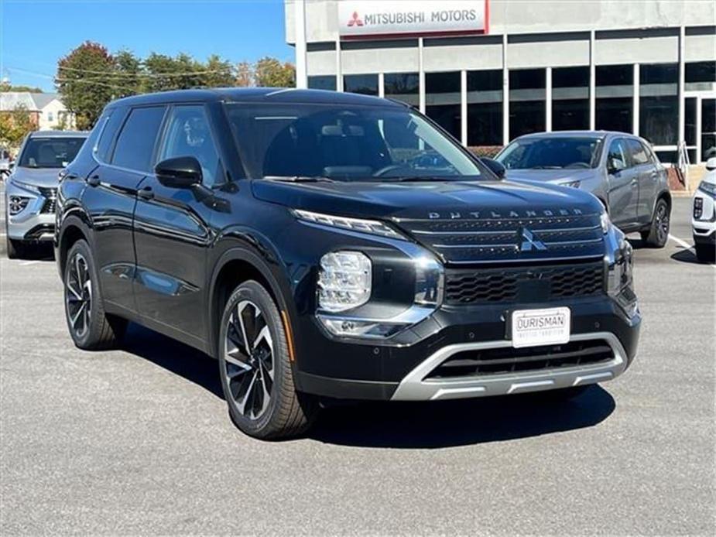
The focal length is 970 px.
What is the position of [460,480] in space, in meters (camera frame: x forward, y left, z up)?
(4.52, -0.48, -0.99)

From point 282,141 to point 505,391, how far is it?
2.11m

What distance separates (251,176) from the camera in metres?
5.39

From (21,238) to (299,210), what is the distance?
9265mm

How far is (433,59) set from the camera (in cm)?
2927

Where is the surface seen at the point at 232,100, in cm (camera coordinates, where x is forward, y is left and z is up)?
(594, 77, 103)

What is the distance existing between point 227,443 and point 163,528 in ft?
3.65

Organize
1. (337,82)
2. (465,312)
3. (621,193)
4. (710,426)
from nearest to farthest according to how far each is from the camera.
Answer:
(465,312), (710,426), (621,193), (337,82)

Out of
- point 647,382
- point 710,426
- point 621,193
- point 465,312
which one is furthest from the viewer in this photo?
point 621,193

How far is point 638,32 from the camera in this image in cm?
2830

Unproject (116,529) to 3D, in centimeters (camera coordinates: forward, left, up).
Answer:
(399, 100, -108)

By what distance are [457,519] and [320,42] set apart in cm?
2690

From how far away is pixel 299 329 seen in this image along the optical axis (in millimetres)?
4617

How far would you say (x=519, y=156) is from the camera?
13.3 meters

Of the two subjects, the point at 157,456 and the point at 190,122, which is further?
the point at 190,122

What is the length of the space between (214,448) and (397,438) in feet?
3.18

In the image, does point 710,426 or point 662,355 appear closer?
point 710,426

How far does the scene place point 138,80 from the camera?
258 ft

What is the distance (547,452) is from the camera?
193 inches

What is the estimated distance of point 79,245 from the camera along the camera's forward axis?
291 inches

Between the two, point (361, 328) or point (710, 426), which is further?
point (710, 426)

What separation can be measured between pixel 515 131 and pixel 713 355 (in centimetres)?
2304

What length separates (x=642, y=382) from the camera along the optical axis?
20.7 ft
